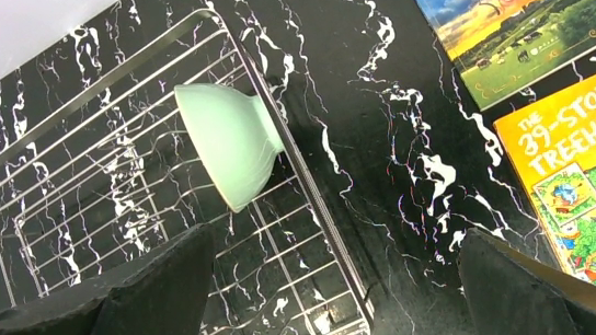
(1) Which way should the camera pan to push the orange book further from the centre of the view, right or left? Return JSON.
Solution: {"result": "left"}
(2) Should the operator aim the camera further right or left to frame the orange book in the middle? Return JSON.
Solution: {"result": "right"}
